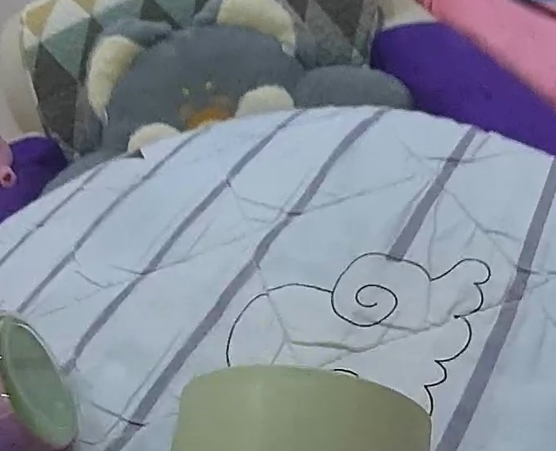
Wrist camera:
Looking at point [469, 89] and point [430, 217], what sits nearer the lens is point [430, 217].
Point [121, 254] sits 11.5 inches from the camera.
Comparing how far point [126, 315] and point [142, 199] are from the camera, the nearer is point [126, 315].
